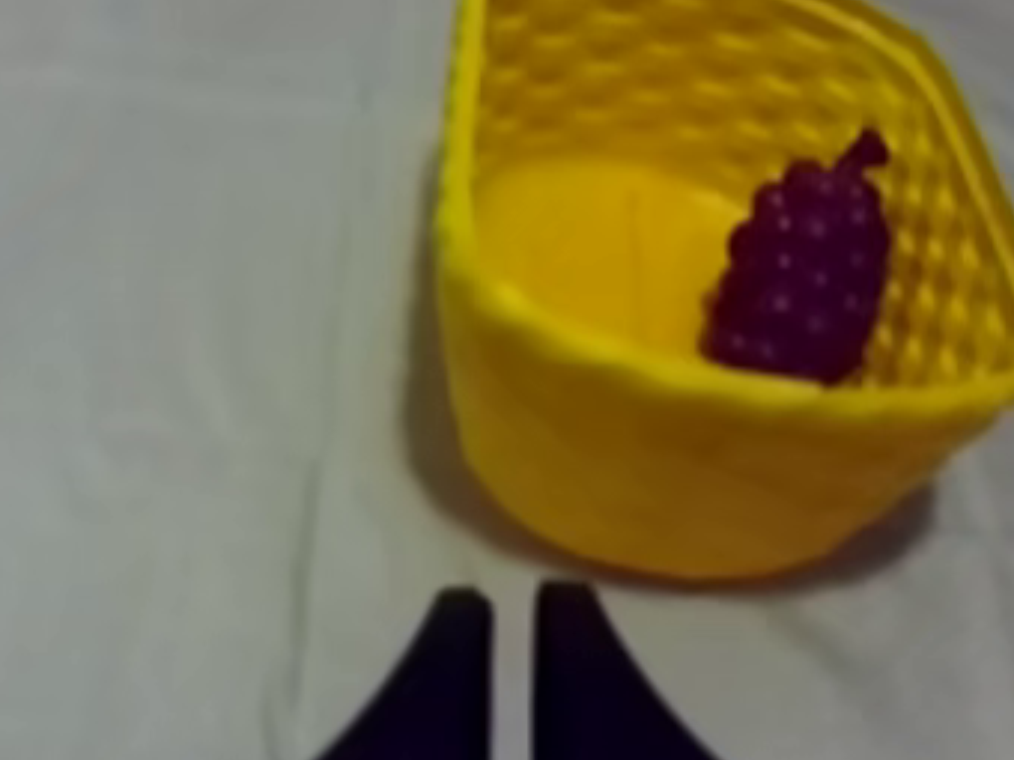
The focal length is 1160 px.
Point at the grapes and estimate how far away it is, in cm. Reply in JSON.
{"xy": [806, 269], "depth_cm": 39.1}
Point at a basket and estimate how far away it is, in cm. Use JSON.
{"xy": [675, 457], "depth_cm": 30.3}
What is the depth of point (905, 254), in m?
0.414
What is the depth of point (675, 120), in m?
0.483
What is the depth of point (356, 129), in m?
0.481
